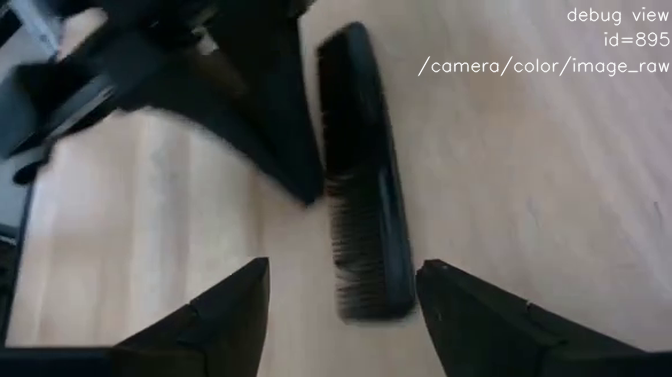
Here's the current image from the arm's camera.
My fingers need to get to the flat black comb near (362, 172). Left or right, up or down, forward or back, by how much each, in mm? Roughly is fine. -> right by 10, up by 20, forward by 38
